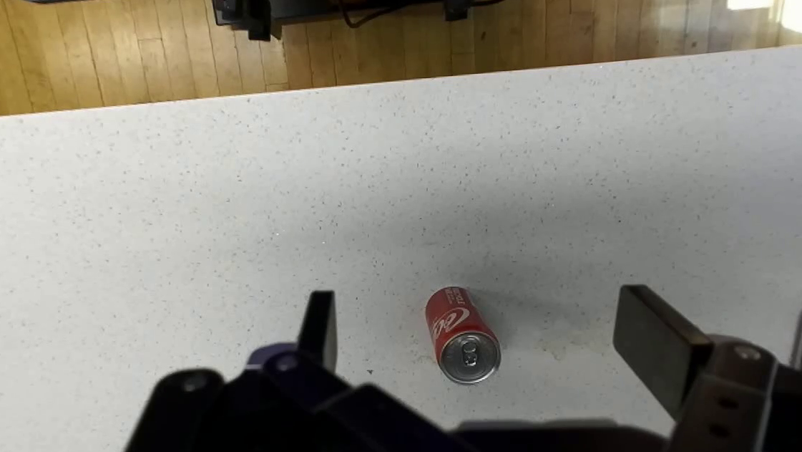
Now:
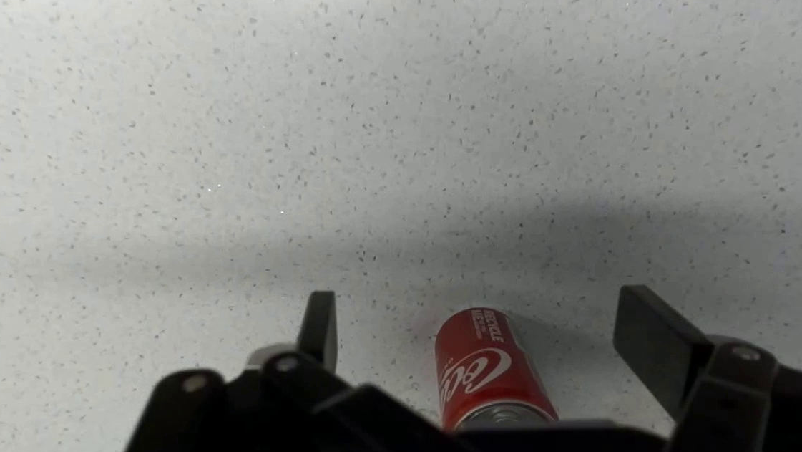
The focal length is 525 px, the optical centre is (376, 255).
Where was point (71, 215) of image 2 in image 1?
[190, 262]
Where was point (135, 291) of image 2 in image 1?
[232, 304]
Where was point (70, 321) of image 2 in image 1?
[190, 329]
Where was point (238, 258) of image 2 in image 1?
[296, 276]
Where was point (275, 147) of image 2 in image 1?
[314, 206]
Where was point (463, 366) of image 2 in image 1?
[439, 320]
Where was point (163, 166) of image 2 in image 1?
[246, 225]
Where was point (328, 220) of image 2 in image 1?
[349, 246]
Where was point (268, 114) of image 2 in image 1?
[308, 188]
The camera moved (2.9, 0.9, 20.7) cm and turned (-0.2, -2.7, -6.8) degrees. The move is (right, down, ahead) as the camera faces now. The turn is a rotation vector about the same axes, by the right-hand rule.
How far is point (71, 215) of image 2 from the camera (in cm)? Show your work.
In image 1: (190, 262)
Lens distortion: small
Corrected for the turn = (190, 262) rotated by (0.2, 2.7, 6.8) degrees = (218, 240)
Parallax in x = 218 - 71 = 147 px
Pixels from centre = 218 - 376 = -158 px
Depth = (focal length * move right - pixels from centre * move ahead) / parallax = (525 * 2.9 - (-158) * 20.7) / 147 = (1522.5 - (-3270.6)) / 147 = 4793.1 / 147 = 32.6 cm
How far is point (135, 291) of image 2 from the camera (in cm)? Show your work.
In image 1: (232, 304)
Lens distortion: small
Corrected for the turn = (232, 304) rotated by (0.2, 2.7, 6.8) degrees = (254, 286)
Parallax in x = 254 - 135 = 119 px
Pixels from centre = 254 - 376 = -122 px
Depth = (focal length * move right - pixels from centre * move ahead) / parallax = (525 * 2.9 - (-122) * 20.7) / 119 = (1522.5 - (-2525.4)) / 119 = 4047.9 / 119 = 34.0 cm
